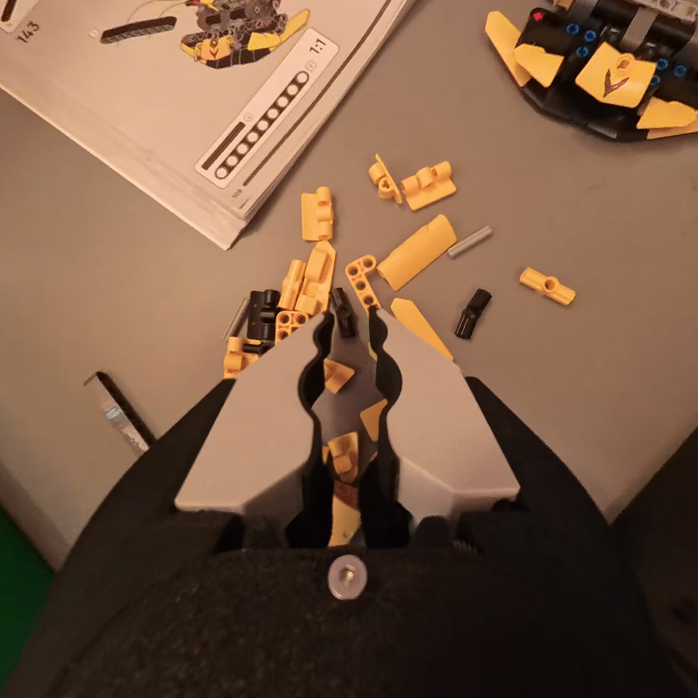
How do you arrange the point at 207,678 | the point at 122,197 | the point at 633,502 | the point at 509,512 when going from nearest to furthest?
the point at 207,678 → the point at 509,512 → the point at 633,502 → the point at 122,197

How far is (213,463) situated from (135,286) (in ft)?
0.464

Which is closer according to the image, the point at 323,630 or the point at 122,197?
the point at 323,630

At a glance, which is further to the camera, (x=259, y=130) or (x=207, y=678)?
(x=259, y=130)

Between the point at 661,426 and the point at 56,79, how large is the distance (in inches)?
13.77

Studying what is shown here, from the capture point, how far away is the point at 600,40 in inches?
5.43

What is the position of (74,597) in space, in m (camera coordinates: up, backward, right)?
(-0.037, -0.052, -0.042)

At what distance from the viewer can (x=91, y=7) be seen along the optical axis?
0.587 ft

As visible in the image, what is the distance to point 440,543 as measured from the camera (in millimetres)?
57

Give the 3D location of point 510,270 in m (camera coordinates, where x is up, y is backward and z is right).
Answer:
(0.039, -0.161, 0.079)

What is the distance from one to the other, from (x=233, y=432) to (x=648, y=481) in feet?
0.604

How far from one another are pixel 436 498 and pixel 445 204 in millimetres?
145

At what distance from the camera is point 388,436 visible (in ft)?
0.256

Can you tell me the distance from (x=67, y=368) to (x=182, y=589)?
0.174m

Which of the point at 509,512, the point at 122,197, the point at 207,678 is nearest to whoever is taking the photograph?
the point at 207,678

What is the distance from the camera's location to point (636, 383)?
0.154 meters

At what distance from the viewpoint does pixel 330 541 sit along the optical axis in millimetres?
151

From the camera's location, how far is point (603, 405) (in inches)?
6.08

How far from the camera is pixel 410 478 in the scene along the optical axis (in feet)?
0.227

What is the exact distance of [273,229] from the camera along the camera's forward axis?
0.558 ft

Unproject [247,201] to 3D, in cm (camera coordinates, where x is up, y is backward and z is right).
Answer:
(7.2, -16.3, -4.9)

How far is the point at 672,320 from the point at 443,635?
0.607 feet

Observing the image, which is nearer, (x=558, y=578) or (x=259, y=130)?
(x=558, y=578)
